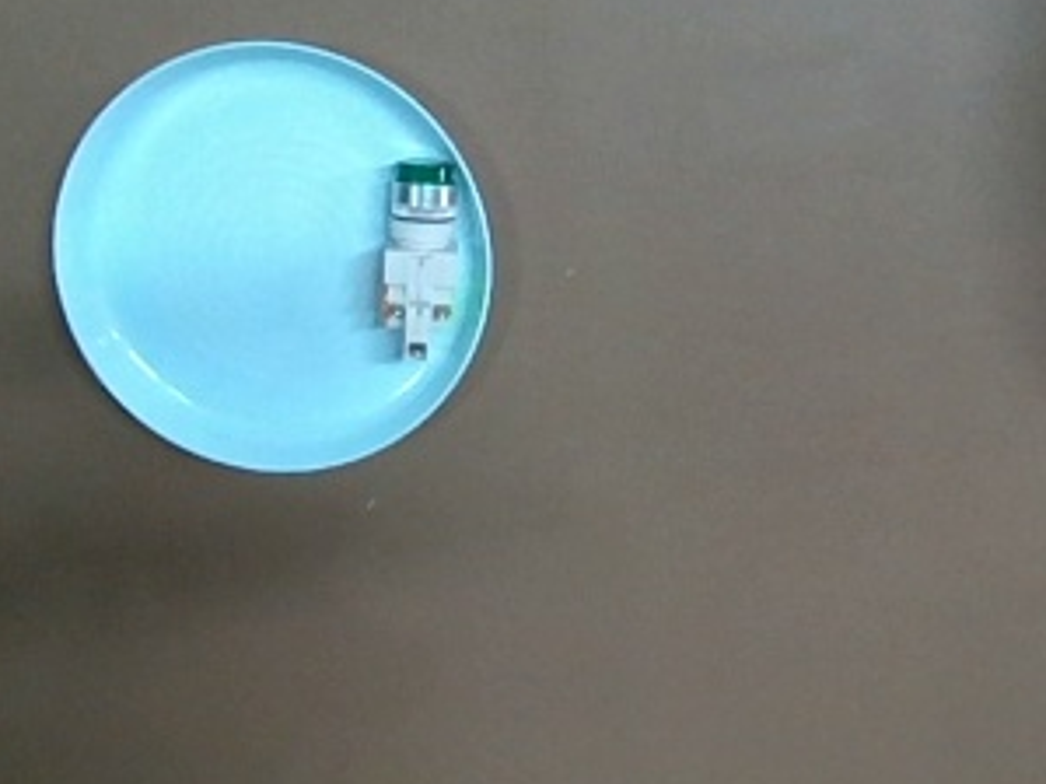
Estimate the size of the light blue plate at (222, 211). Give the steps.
Real size ≈ 18.4 cm
Edge pixels: (117, 99), (428, 411)
Size in the image = sqrt((428 - 117)^2 + (411 - 99)^2) = 441 px
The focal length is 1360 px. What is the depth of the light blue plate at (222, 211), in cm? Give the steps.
Distance from the camera = focal length * real size / size in the image = 1360 * 18.4 / 441 = 56.7 cm
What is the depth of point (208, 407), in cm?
60.6
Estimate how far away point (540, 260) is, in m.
0.590
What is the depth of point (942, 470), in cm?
62.1
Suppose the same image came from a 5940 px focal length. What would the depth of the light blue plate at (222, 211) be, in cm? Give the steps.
Distance from the camera = focal length * real size / size in the image = 5940 * 18.4 / 441 = 247.8 cm
